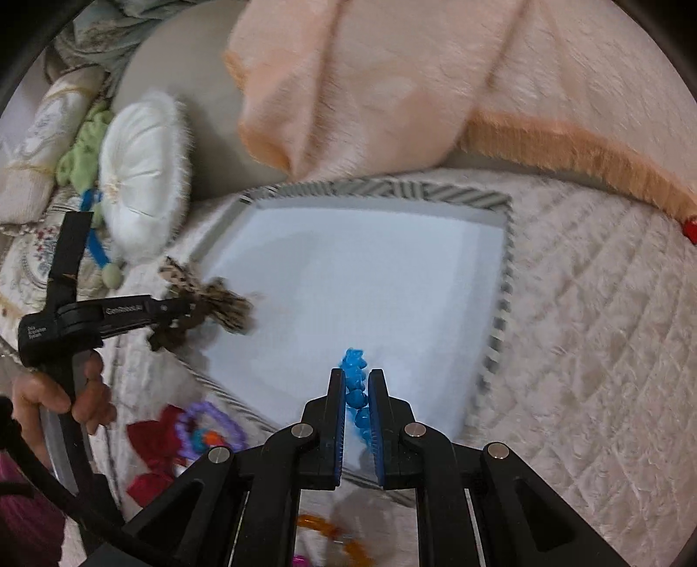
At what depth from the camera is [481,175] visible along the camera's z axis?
10.12 inches

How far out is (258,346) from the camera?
0.721 ft

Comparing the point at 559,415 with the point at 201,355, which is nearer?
the point at 559,415

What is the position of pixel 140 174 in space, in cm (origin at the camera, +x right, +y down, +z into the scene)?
(-37.9, -24.3, 32.5)

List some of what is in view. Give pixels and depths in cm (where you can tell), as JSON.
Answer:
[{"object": "peach fringed blanket", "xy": [392, 87], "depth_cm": 21.2}, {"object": "white fringed cushion", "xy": [140, 175], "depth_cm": 32.6}, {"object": "blue beaded bracelet", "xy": [355, 380]}, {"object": "bow", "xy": [218, 301], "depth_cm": 23.1}, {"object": "purple bracelet", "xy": [209, 428]}]

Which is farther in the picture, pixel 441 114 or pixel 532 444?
pixel 441 114

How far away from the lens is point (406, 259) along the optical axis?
0.219 meters

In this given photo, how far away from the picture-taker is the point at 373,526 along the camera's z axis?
0.399 ft

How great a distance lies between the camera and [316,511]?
5.32 inches

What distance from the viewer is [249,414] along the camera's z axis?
18.8 centimetres

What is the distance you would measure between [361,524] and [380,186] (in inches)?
10.68

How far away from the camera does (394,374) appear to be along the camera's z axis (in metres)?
0.171

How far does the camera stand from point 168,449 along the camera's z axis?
6.37 inches

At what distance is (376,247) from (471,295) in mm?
96

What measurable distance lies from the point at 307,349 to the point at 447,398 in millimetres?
109

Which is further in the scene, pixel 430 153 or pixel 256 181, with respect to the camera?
pixel 256 181

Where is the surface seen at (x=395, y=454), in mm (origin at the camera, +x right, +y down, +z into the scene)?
(13, 41, 68)

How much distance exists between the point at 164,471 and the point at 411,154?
400 millimetres
